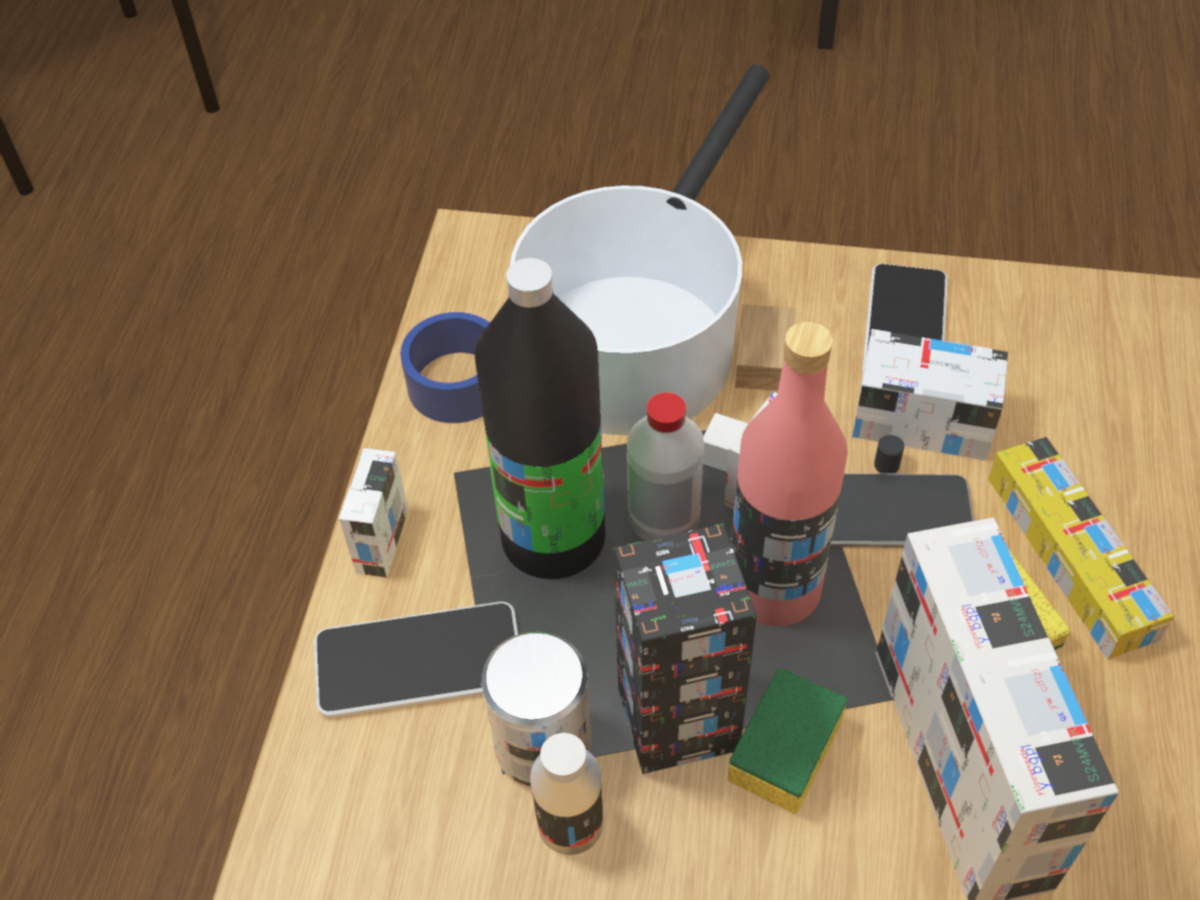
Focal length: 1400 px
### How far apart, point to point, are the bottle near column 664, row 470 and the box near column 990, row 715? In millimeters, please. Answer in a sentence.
Between the bottle near column 664, row 470 and the box near column 990, row 715, the distance is 322 mm.

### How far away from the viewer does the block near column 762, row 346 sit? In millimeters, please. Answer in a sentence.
Relative to the camera, the block near column 762, row 346 sits at a depth of 1261 mm.

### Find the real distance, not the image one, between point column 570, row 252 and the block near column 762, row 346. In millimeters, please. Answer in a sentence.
A string stretched from point column 570, row 252 to the block near column 762, row 346 would measure 202 mm.

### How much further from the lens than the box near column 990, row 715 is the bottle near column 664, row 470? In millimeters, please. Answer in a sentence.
Taking the box near column 990, row 715 as the reference, the bottle near column 664, row 470 is farther away by 206 mm.

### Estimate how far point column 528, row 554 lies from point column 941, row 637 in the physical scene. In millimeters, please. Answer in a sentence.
The actual distance between point column 941, row 637 and point column 528, row 554 is close to 347 mm.

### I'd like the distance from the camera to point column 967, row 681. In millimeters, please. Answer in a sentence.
The distance from the camera to point column 967, row 681 is 900 mm.

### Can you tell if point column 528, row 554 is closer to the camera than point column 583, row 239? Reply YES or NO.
YES

